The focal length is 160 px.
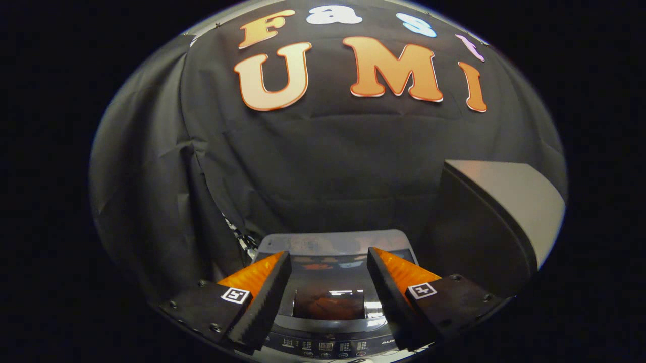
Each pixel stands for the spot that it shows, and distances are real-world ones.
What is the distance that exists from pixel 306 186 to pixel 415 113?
58.8cm

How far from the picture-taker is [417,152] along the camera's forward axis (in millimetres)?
590

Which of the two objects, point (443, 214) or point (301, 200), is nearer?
point (443, 214)

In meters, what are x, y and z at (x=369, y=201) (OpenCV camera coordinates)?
(0.192, 0.092, 0.733)

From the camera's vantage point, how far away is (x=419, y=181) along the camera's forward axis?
0.655 meters

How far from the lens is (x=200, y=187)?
0.567m

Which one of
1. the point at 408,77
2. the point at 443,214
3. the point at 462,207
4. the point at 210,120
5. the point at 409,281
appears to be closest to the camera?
the point at 409,281

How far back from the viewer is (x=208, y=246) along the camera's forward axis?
1.911ft

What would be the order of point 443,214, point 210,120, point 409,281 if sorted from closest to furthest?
point 409,281, point 443,214, point 210,120

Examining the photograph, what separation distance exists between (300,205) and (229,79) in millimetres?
798

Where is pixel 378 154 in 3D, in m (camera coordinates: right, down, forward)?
(0.202, -0.134, 0.614)

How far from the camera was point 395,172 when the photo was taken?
0.644m

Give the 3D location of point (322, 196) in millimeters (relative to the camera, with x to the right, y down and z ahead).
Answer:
(-23, 68, 745)

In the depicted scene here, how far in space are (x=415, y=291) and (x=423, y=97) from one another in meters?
0.688

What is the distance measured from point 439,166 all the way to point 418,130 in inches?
8.73

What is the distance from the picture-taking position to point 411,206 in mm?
729

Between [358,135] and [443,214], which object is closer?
[443,214]

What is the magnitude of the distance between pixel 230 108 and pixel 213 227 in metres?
0.658

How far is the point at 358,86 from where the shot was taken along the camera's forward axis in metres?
0.478

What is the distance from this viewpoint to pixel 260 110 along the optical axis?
0.553 meters

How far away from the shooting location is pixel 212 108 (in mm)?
529

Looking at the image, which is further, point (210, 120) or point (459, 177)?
point (210, 120)

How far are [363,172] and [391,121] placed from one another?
0.264 metres
